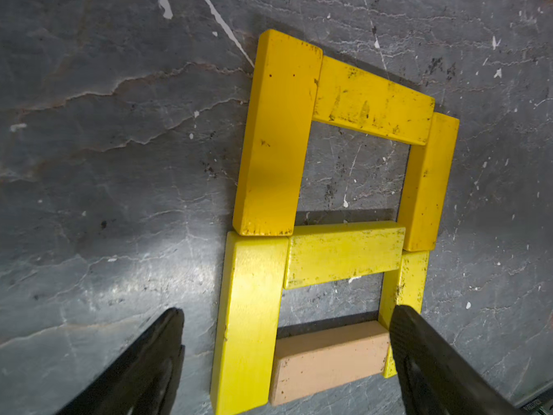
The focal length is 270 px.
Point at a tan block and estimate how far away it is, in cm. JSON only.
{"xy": [326, 359], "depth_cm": 17.3}
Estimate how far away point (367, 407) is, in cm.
22.1
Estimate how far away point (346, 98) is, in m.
0.146
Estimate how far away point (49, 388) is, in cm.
11.7
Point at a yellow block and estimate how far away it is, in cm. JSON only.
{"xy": [285, 81], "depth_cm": 12.8}
